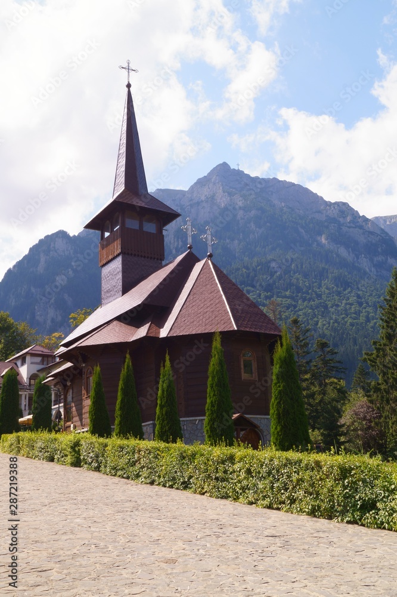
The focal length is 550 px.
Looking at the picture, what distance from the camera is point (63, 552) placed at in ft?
23.7

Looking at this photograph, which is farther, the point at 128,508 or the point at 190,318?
the point at 190,318

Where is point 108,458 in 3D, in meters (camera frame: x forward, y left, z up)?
(17.03, 2.82, -4.98)

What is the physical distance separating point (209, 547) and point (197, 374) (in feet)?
48.7

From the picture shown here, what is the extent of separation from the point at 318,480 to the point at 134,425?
10.4m

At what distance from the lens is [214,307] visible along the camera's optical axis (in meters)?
23.7

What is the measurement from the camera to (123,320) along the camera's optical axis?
87.1 ft

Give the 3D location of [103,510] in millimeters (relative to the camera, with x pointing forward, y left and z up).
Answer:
(10766, 1877, -4172)

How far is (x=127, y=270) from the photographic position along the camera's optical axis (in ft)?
102

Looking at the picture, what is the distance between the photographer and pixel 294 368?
15.9m

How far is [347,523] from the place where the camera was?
32.5 ft

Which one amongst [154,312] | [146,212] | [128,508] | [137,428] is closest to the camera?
[128,508]

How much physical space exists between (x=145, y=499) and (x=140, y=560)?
5.52m

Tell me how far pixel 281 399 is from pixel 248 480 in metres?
3.49

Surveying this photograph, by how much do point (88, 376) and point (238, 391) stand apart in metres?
8.40

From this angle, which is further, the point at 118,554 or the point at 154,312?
the point at 154,312

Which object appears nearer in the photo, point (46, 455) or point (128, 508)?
point (128, 508)

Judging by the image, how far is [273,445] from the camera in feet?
49.3

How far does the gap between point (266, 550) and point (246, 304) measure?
17100 millimetres

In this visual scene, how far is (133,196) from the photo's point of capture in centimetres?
3247

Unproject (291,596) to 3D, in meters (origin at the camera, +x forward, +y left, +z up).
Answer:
(5.74, -0.98, -3.13)

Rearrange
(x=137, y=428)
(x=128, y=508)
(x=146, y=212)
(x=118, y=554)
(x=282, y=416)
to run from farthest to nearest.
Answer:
1. (x=146, y=212)
2. (x=137, y=428)
3. (x=282, y=416)
4. (x=128, y=508)
5. (x=118, y=554)

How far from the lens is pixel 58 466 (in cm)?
1883
